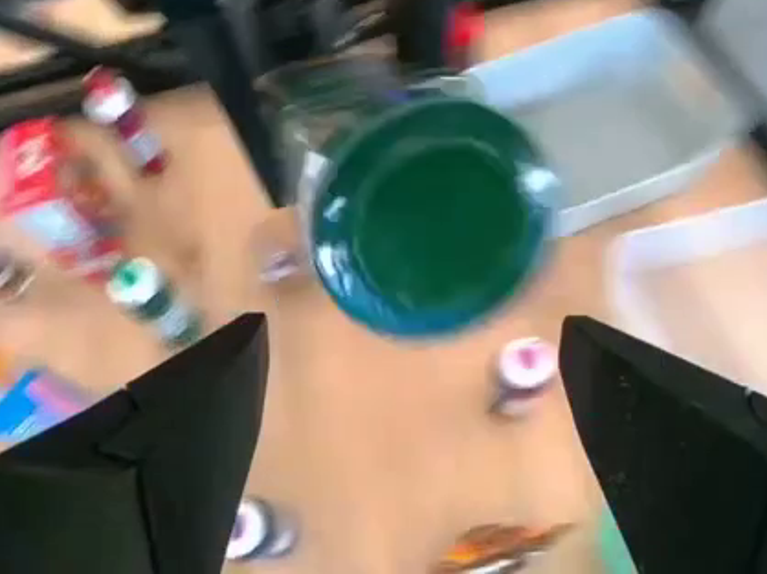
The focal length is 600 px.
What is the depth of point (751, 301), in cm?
44.8
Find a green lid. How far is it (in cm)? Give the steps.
Position in the image: (426, 235)
Endpoints: (324, 284), (534, 147)
Span in pixels = sqrt((534 - 324)^2 + (284 - 147)^2) = 251 px
Physical span: about 4.4 cm
Distance from the camera = focal length * physical span / span in pixels = 600 * 4.4 / 251 = 10.5 cm
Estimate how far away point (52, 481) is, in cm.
4.5
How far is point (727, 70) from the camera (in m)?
0.54
